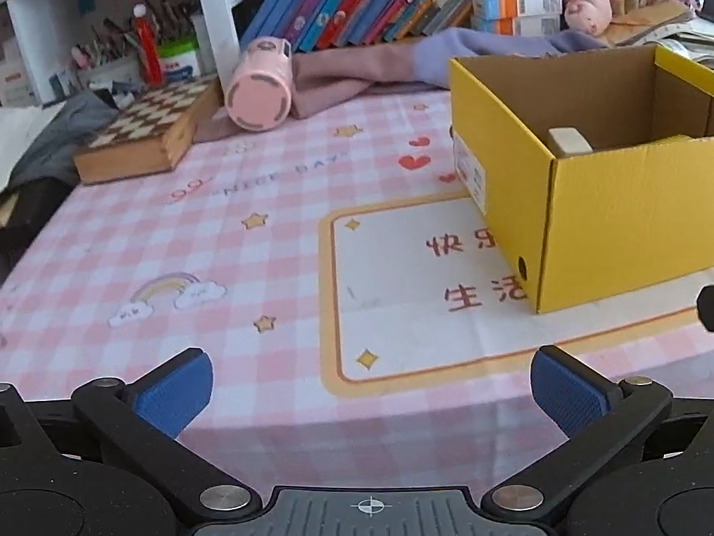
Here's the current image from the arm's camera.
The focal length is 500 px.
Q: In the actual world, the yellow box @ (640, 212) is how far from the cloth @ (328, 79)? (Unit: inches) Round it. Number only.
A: 21
